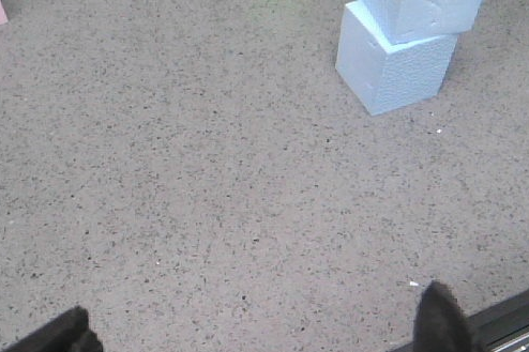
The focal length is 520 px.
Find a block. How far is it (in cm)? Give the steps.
Location: (389, 75)
Edge pixels: (338, 47), (440, 85)
Size in pixels = sqrt((440 - 338)^2 + (85 - 47)^2) = 109 px
Physical size ≈ 8.4 cm
Distance = focal length * physical size / size in pixels = 520 * 8.4 / 109 = 40.1 cm
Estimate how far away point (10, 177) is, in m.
0.365
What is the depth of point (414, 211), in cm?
35.6
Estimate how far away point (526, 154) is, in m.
0.387
